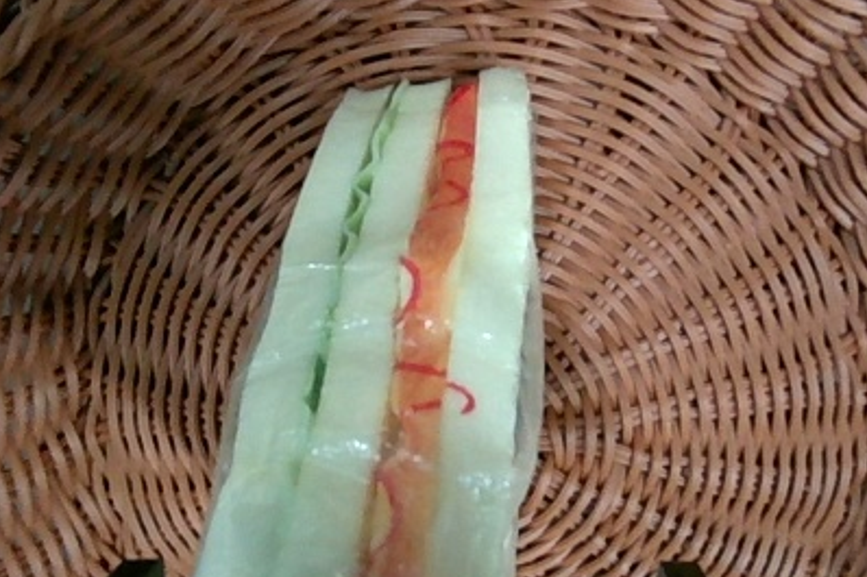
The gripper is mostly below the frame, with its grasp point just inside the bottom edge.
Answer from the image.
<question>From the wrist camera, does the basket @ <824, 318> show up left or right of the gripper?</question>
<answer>right</answer>
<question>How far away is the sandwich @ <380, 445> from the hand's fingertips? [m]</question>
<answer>about 0.036 metres</answer>
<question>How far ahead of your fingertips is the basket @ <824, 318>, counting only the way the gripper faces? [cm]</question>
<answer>about 6.3 centimetres</answer>
